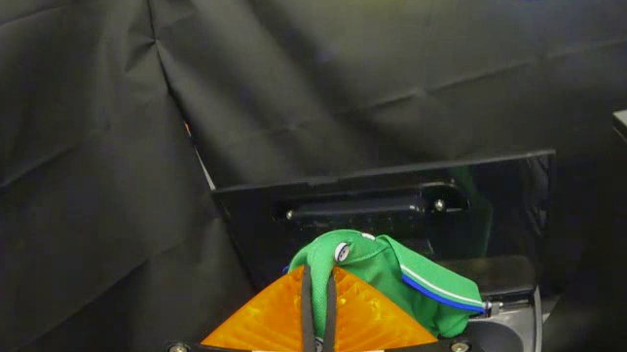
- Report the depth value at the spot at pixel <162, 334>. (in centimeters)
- 64.2 centimeters.
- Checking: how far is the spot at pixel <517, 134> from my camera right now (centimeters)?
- 64.0 centimeters.
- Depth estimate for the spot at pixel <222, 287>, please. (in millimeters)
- 771 millimeters.
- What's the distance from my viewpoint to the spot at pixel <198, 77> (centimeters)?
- 71.1 centimeters.
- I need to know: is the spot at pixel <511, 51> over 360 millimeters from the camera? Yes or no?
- Yes.
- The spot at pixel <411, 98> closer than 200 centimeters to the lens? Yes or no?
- Yes.
